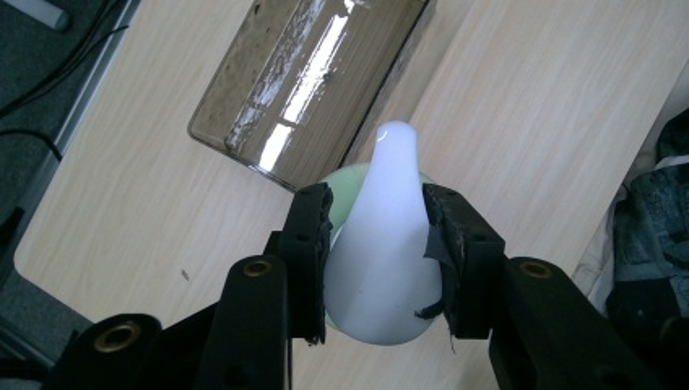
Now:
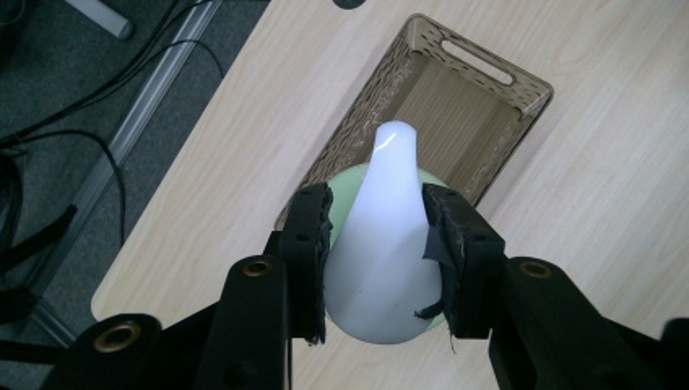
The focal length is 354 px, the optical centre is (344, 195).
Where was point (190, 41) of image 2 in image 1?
[130, 26]
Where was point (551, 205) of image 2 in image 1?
[469, 91]
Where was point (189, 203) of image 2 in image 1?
[110, 138]
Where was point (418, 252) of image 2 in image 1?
moved
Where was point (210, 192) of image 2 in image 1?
[131, 123]
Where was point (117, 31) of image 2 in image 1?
[53, 23]
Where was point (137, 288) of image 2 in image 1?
[62, 234]
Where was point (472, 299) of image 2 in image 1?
on the gripper
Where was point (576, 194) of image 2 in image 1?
[491, 77]
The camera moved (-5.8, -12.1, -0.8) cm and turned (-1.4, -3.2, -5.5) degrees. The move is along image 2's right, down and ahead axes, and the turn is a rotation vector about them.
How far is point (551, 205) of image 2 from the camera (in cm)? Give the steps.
Match in image 1: (469, 91)
Lens distortion: small
Without the rotation = (469, 91) rotated by (1.4, 3.2, 5.5) degrees = (503, 93)
Parallax in y = 93 − 205 = -112 px
Pixels from centre = 93 − 195 = -102 px
Depth = (focal length × move down − pixels from centre × move ahead) ÷ parallax = (354 × (-12.1) − (-102) × (-0.8)) ÷ (-112) = (-4283.4 − 81.6) ÷ (-112) = -4365 ÷ (-112) = 39.0 cm
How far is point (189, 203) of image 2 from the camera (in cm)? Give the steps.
Match in image 1: (110, 138)
Lens distortion: small
Without the rotation = (110, 138) rotated by (1.4, 3.2, 5.5) degrees = (143, 111)
Parallax in y = 111 − 203 = -92 px
Pixels from centre = 111 − 195 = -84 px
Depth = (focal length × move down − pixels from centre × move ahead) ÷ parallax = (354 × (-12.1) − (-84) × (-0.8)) ÷ (-92) = (-4283.4 − 67.2) ÷ (-92) = -4350.6 ÷ (-92) = 47.3 cm
